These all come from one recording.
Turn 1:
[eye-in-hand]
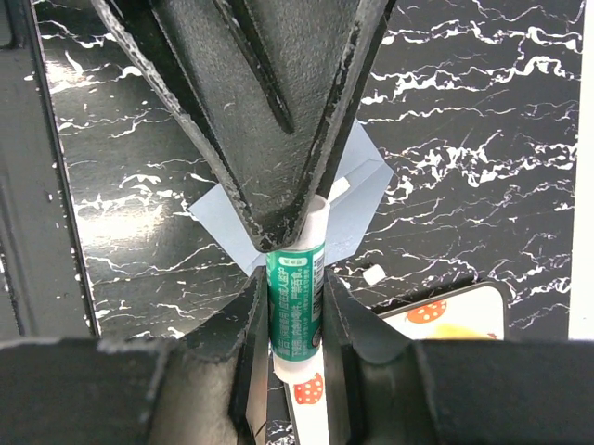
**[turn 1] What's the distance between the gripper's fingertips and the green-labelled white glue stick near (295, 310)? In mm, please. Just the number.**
31

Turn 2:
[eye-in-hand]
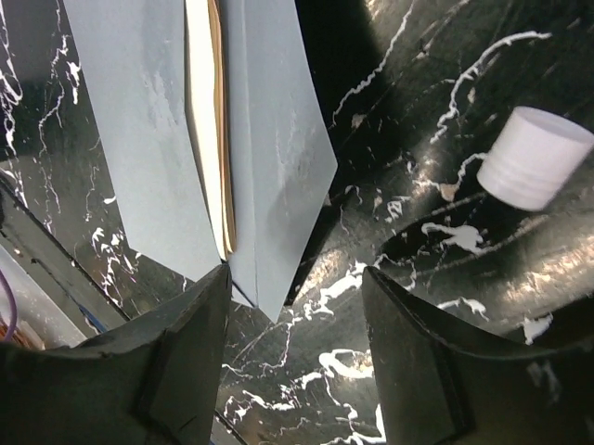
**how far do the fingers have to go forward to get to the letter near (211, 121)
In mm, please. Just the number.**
58

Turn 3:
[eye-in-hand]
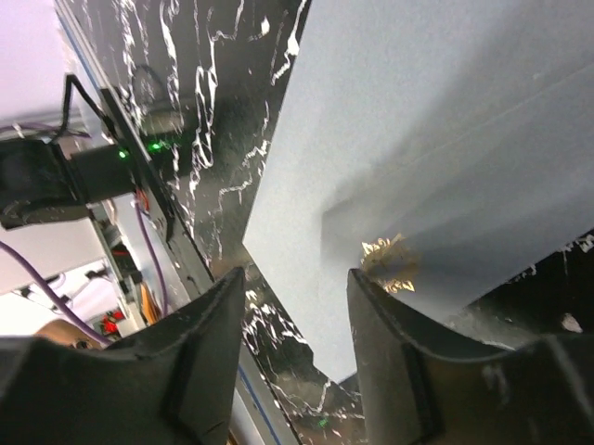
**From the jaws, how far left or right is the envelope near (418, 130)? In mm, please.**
38 right

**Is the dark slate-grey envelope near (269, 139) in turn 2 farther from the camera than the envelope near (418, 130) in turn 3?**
yes

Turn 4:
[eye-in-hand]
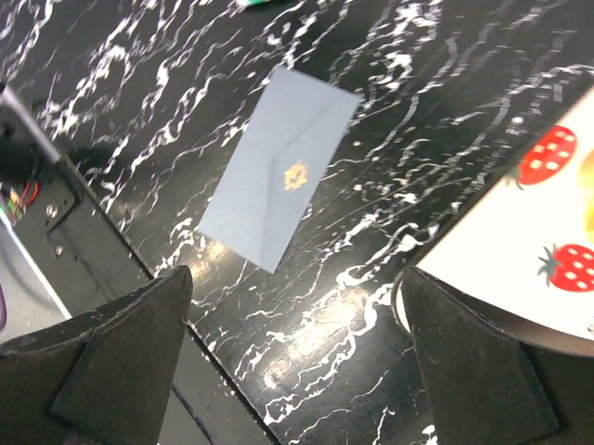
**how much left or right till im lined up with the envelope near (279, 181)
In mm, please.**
22 left

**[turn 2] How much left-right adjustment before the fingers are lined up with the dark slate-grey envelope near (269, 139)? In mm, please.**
11 left

